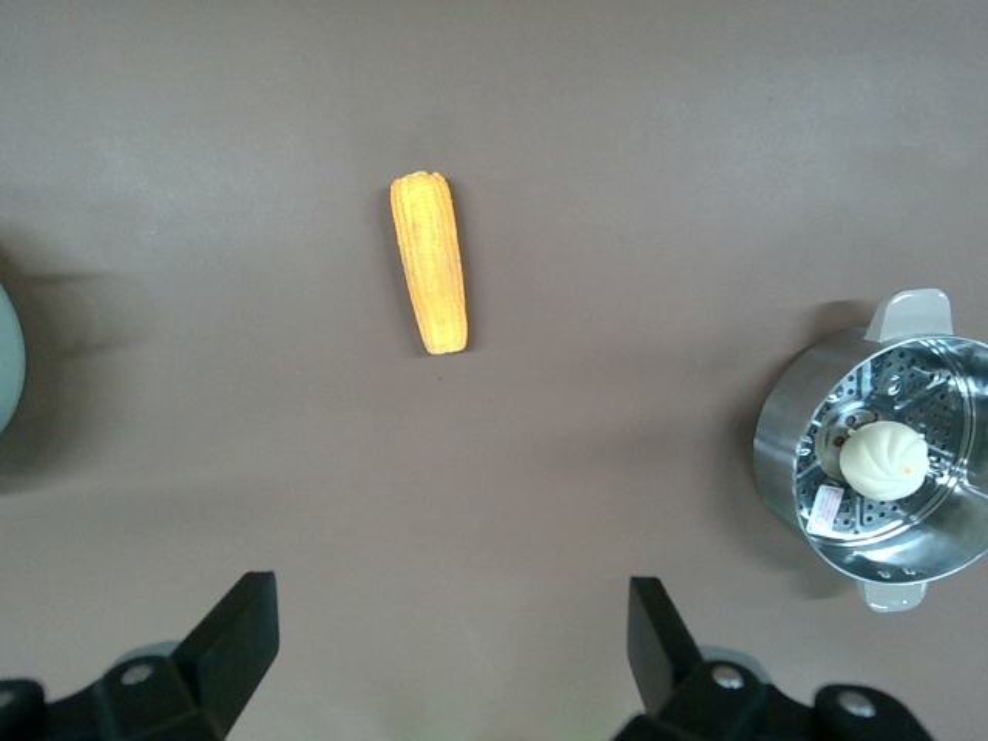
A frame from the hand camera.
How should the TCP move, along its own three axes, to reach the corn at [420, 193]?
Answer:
49mm left, then 168mm up, then 348mm forward.
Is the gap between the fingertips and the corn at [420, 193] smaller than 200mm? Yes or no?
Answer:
No.
